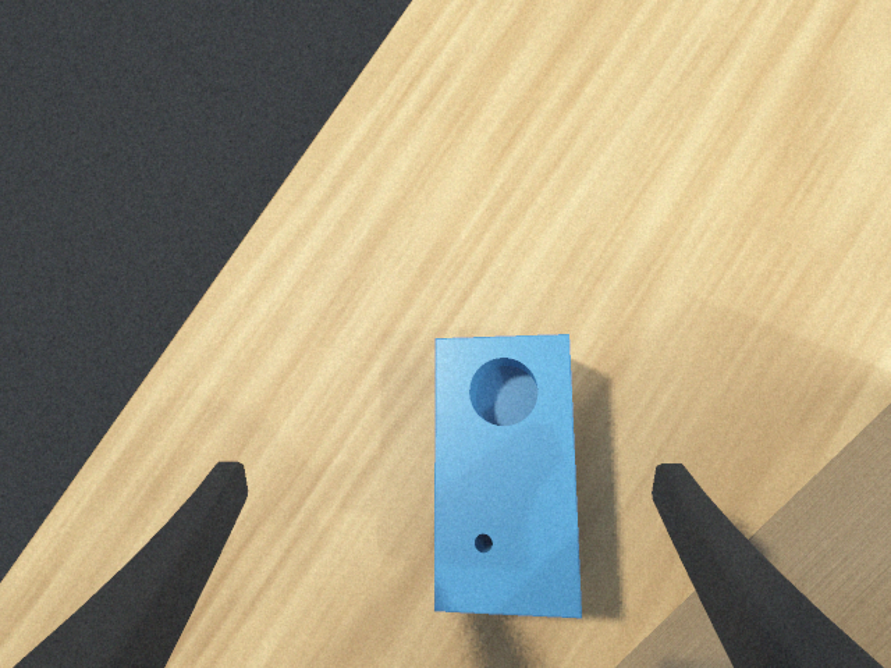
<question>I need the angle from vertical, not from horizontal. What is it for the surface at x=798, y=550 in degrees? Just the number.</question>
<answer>0</answer>
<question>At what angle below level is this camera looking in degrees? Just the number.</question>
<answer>75</answer>
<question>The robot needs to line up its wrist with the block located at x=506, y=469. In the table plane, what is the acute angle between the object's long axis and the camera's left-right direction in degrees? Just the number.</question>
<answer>90</answer>
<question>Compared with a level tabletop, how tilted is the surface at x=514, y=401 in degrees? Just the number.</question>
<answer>0</answer>
